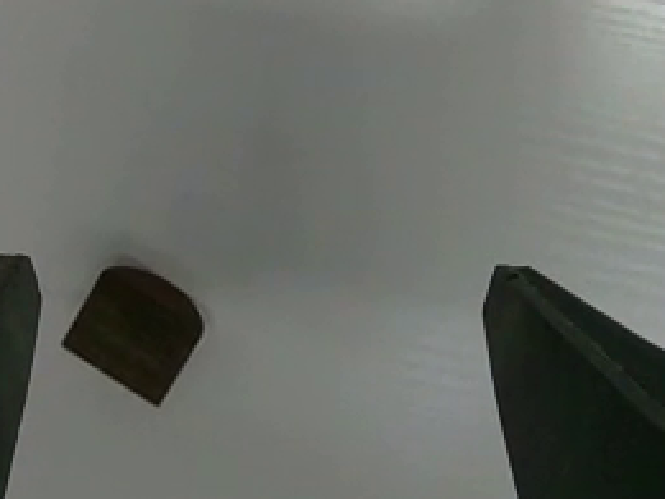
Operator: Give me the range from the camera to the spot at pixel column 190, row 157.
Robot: Its depth is about 0.300 m.
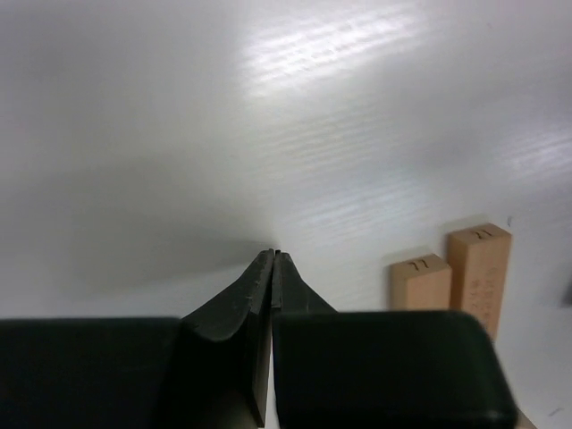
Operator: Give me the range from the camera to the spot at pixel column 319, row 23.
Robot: Its depth is about 0.125 m.
